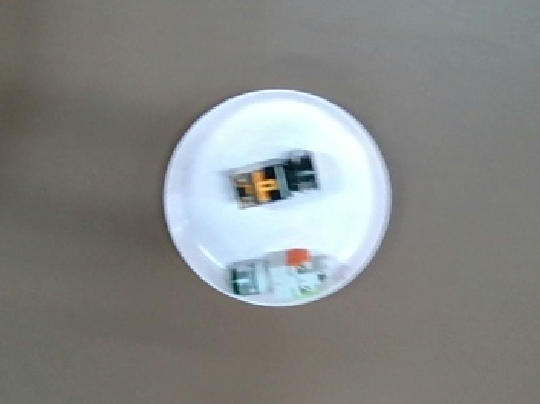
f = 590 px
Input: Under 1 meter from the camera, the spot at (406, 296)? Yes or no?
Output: Yes
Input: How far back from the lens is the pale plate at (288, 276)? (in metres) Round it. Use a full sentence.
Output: The pale plate at (288, 276) sits 0.48 meters from the camera.
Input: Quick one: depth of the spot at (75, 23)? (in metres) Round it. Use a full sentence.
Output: The spot at (75, 23) has a depth from the camera of 0.48 meters.
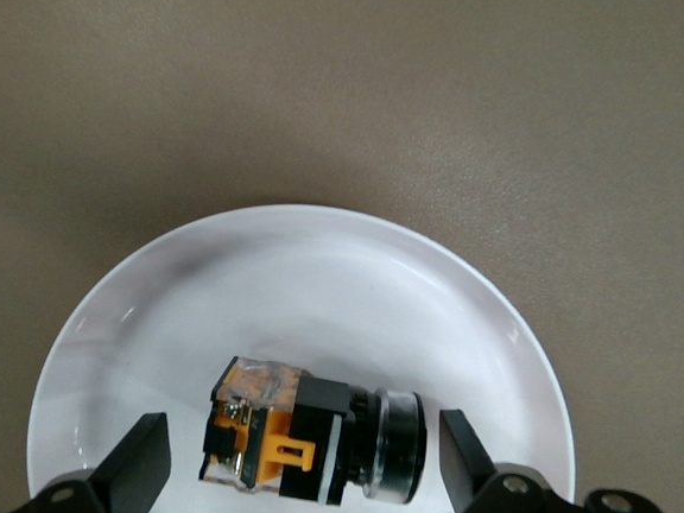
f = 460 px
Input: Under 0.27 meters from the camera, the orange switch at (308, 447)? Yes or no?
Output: Yes
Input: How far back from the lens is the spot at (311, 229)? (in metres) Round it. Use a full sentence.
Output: The spot at (311, 229) sits 0.15 meters from the camera.
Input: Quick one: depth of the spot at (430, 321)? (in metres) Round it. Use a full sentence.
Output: The spot at (430, 321) has a depth from the camera of 0.16 meters.
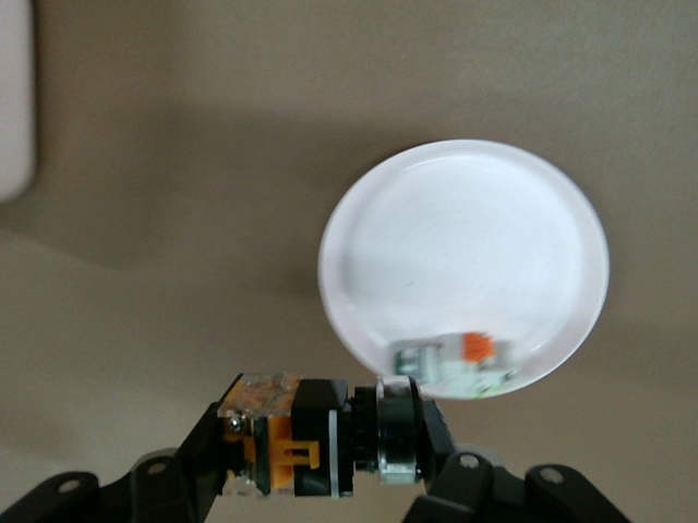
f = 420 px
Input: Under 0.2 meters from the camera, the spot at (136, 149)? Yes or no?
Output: No
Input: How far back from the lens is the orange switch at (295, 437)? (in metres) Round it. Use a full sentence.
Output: The orange switch at (295, 437) sits 0.12 meters from the camera.
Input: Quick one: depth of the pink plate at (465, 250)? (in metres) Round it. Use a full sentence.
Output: The pink plate at (465, 250) has a depth from the camera of 0.28 meters.
